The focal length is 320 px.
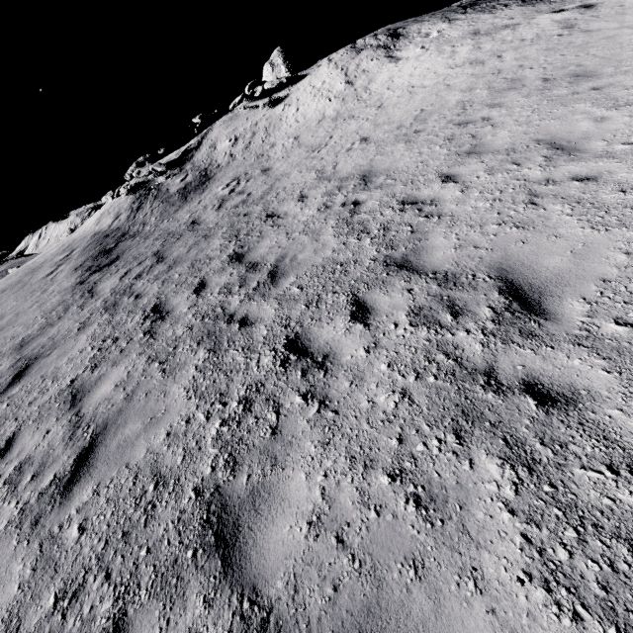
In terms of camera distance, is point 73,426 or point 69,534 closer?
point 69,534

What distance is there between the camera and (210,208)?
12.2 m

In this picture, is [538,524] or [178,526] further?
[178,526]

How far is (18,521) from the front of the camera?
369 centimetres

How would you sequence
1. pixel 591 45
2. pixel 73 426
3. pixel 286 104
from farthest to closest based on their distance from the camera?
pixel 286 104 > pixel 591 45 > pixel 73 426

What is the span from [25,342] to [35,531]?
20.8 ft

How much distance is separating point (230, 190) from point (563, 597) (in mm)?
14071

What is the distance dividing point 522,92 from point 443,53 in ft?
28.5

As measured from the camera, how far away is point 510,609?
6.30 feet

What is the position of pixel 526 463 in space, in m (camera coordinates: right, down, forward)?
(1.63, 1.14, 2.46)

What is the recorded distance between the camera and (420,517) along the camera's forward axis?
7.95ft

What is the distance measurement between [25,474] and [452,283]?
249 inches

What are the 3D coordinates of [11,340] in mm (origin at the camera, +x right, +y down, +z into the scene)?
(-8082, 642, 8383)

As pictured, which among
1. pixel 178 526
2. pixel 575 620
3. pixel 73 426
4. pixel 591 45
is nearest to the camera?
pixel 575 620

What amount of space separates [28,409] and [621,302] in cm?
858

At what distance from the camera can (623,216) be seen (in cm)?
406

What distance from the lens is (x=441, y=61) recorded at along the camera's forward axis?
1412cm

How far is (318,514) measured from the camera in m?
2.68

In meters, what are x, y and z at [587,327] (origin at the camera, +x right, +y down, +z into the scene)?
(2.67, 0.11, 3.11)

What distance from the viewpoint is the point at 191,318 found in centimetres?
605

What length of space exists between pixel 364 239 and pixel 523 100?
6438 millimetres

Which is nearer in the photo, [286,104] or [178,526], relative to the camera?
[178,526]

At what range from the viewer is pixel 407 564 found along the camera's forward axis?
2240 mm
